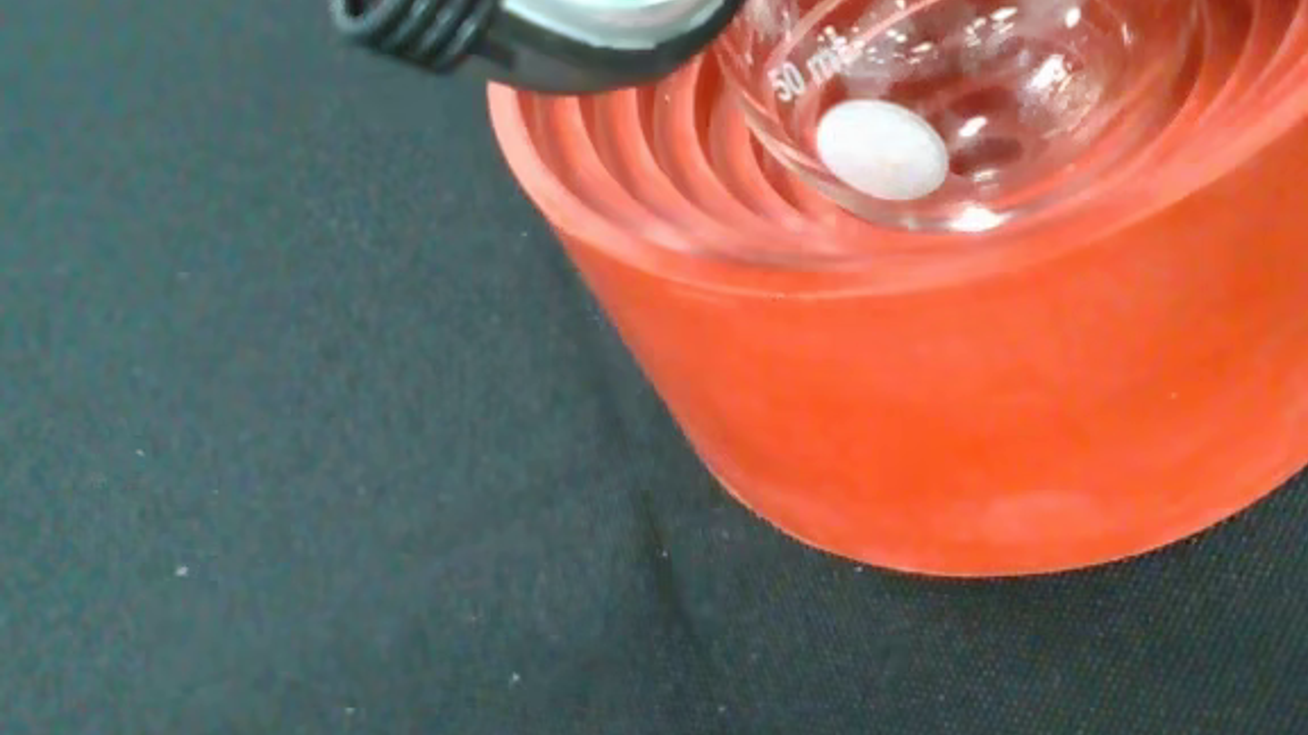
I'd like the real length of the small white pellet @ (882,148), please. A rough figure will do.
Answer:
14 mm
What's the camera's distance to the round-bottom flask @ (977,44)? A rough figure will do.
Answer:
140 mm
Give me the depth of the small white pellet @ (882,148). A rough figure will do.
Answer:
140 mm
